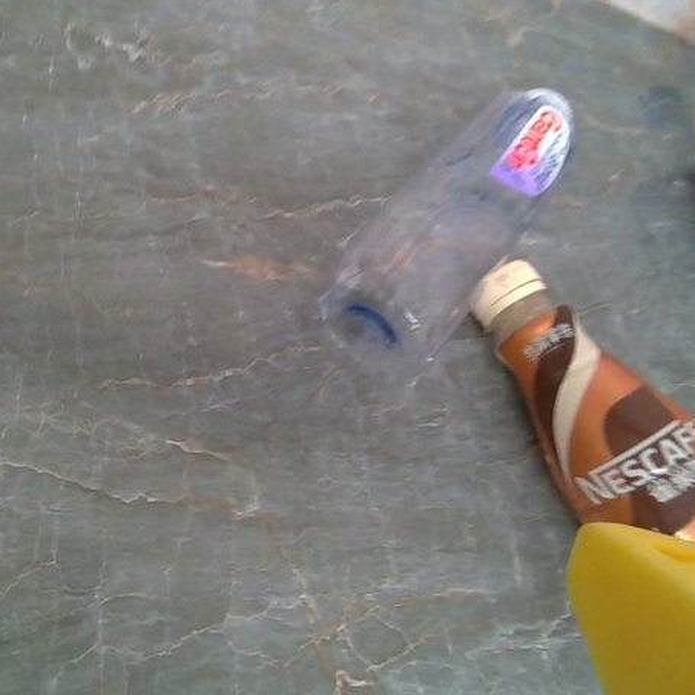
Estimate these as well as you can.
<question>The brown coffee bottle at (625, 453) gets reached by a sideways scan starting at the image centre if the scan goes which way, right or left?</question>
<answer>right</answer>
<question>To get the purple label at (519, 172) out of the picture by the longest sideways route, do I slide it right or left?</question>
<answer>left</answer>
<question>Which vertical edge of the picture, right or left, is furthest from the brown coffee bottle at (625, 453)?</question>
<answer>left</answer>
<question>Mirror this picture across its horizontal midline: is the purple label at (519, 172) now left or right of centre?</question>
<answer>right</answer>
